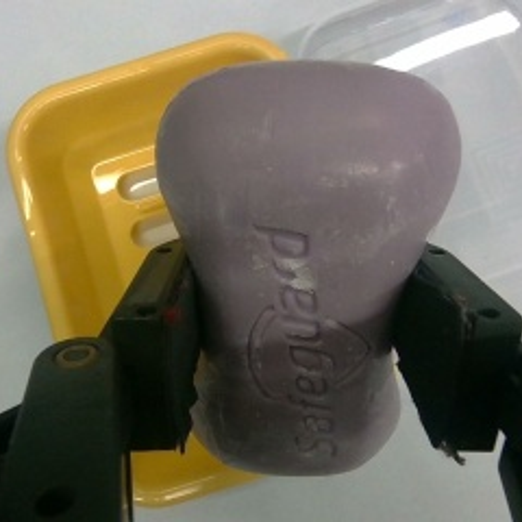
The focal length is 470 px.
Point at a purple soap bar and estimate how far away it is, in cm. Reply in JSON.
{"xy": [307, 146], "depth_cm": 7.2}
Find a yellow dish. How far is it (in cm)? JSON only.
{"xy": [83, 127], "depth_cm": 15.2}
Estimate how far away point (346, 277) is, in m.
0.079
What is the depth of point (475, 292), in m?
0.079
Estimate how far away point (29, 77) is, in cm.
17.9
